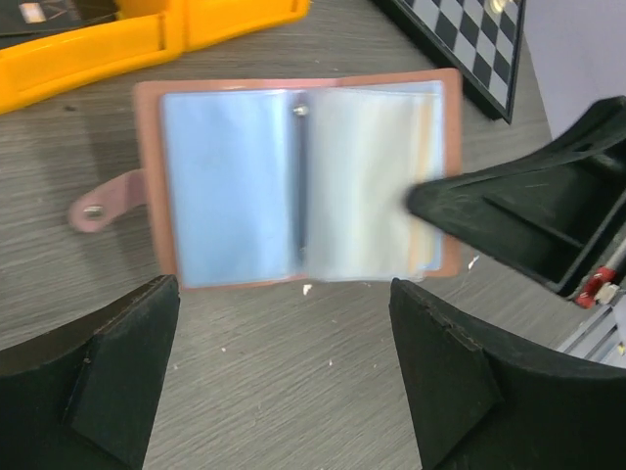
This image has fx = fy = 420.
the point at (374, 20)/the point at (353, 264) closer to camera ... point at (353, 264)
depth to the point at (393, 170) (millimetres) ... 210
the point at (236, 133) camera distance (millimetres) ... 202
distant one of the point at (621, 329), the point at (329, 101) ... point at (621, 329)
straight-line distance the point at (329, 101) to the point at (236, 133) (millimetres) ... 47
